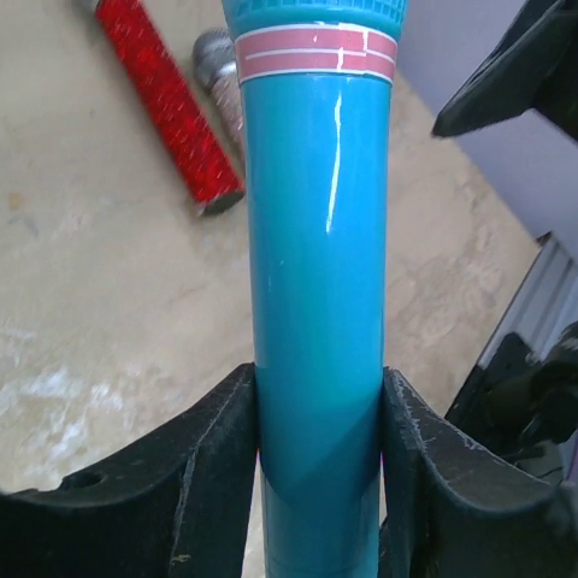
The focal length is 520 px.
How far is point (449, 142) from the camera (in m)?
0.661
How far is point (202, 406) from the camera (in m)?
0.109
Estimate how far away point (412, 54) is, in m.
0.650
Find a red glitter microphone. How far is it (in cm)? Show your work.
Location: (188, 139)
Edges: (146, 109), (187, 86)
Apparent size = sqrt((187 - 146)^2 + (109 - 86)^2) = 47 px
Real size ≈ 3.7 cm
Depth = focal length * real size / apparent size = 520 * 3.7 / 47 = 40.9 cm
